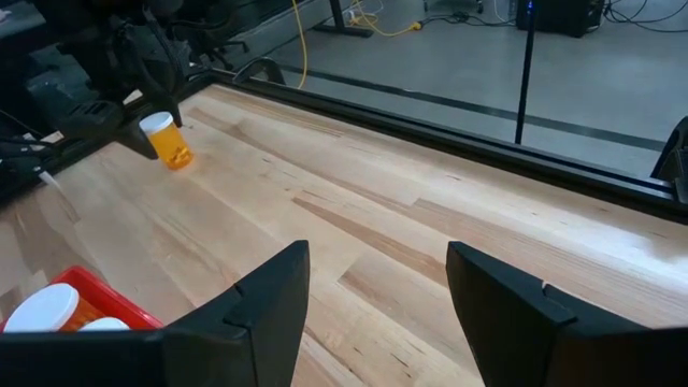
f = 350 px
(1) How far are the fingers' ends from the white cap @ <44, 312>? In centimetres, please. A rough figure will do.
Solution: 26
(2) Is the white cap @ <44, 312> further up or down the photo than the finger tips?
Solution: down
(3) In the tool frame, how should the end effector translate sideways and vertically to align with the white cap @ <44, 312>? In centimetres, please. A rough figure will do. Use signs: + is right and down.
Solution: [-22, 10]
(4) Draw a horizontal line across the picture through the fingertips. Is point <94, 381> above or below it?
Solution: below
